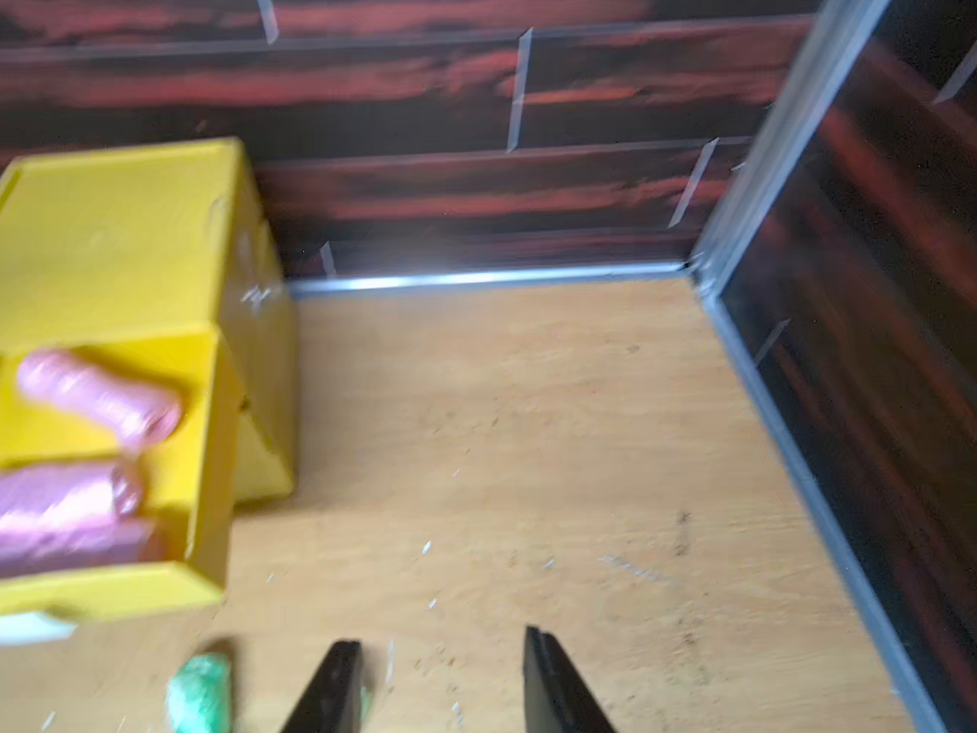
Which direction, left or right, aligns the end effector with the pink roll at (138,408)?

left

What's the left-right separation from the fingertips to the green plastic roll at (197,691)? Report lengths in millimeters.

left 170

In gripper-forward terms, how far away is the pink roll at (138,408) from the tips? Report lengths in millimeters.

210

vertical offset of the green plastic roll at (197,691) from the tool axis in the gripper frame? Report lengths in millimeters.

down 258

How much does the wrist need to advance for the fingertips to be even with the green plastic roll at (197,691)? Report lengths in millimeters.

163

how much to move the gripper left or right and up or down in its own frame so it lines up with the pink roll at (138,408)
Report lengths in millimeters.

left 188 and down 67

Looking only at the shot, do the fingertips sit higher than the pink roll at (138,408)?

no

